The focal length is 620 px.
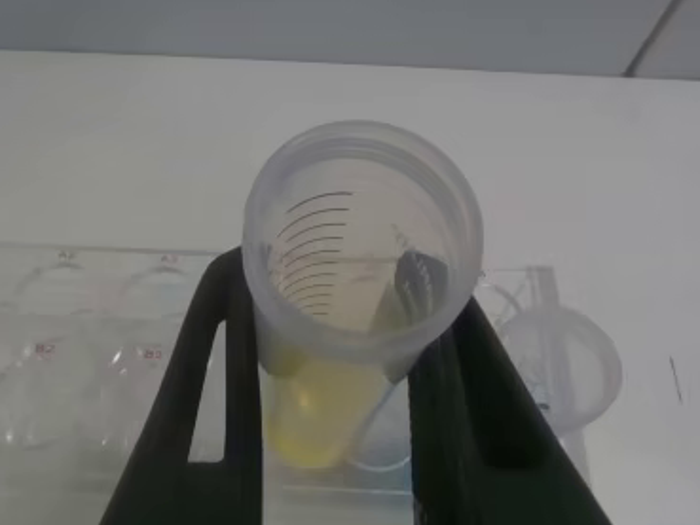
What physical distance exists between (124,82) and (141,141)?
0.045 meters

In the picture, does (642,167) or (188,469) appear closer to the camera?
(188,469)

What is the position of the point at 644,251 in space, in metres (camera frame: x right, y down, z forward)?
(0.144, -0.005, 0.323)

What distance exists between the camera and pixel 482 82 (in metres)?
0.374

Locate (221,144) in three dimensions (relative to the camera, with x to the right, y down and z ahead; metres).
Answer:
(-0.070, -0.063, 0.331)

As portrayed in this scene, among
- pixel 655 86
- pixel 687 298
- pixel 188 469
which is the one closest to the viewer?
pixel 188 469

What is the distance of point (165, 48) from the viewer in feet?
1.158

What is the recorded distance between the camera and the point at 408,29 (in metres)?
0.354

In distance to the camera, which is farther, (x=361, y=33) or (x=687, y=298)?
(x=361, y=33)

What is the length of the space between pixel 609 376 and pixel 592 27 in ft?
0.642

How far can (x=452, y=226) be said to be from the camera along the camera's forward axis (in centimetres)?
9.9

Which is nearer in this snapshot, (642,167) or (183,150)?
(183,150)

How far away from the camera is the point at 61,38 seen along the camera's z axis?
34.5 centimetres

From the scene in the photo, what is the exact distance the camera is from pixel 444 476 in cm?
8.3

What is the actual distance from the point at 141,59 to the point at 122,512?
1.097 feet

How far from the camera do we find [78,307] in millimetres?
246

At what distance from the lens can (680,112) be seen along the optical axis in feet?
1.237

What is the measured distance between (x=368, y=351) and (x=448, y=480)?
0.021 m

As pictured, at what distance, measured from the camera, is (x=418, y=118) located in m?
0.354

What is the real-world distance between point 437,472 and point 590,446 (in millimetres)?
207

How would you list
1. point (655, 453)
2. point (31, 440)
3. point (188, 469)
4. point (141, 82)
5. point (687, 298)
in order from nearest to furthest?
point (188, 469), point (31, 440), point (655, 453), point (687, 298), point (141, 82)

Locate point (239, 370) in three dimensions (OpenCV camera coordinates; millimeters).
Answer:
(-18, 17, 97)
